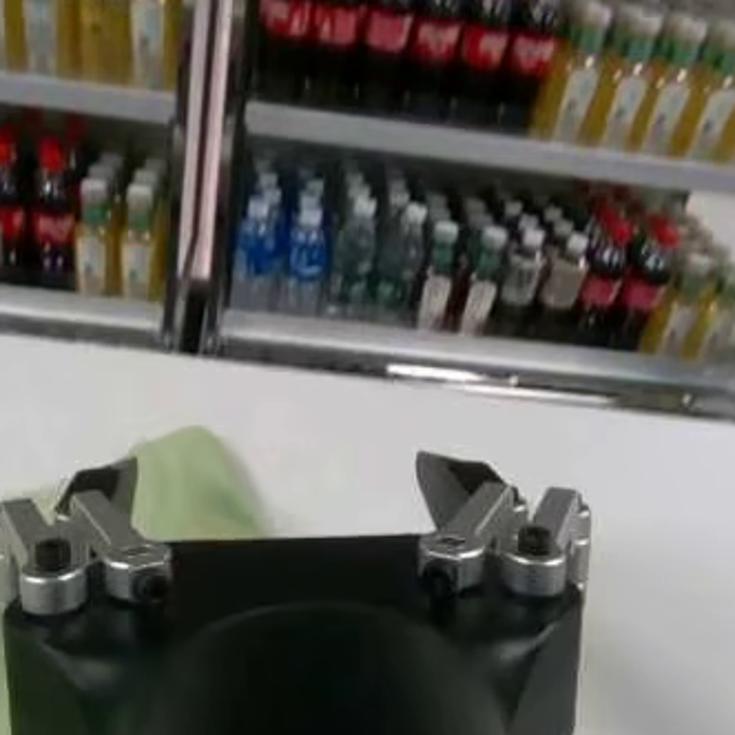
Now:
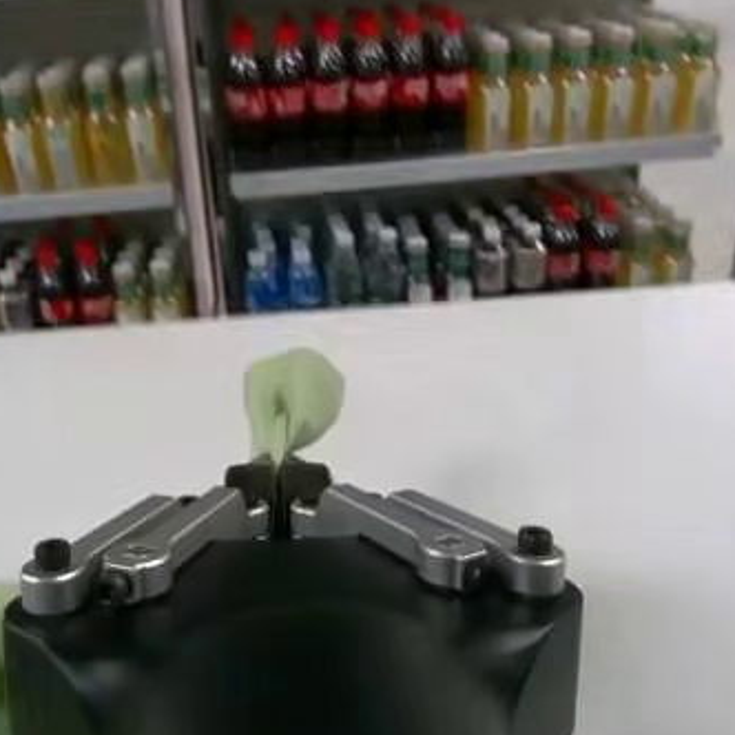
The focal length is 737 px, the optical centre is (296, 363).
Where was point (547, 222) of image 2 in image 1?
[594, 237]
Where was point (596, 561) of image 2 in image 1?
out of view
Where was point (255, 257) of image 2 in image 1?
[256, 207]
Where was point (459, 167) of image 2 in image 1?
[510, 151]
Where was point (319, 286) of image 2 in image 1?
[324, 255]
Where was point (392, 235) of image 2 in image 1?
[420, 215]
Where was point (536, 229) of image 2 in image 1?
[583, 243]
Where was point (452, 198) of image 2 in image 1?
[490, 184]
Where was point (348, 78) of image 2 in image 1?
[414, 15]
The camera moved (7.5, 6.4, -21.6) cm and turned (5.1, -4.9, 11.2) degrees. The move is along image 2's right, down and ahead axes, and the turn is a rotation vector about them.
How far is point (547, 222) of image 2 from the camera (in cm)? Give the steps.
Same point in image 1: (594, 237)
Lens distortion: small
Without the rotation = (594, 237) rotated by (-5.1, 4.9, -11.2) degrees = (640, 237)
Disparity in x = 640 - 547 = 93 px
Pixels from centre = 640 - 296 = 344 px
Depth = (focal length * move right - pixels from centre * move ahead) / disparity = (737 * 7.5 - 344 * (-21.6)) / 93 = (5527.5 - (-7430.4)) / 93 = 12957.9 / 93 = 139.3 cm
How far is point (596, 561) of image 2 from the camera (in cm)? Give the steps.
Same point in image 1: out of view, so can't triangulate
Depth ~ 29.8 cm
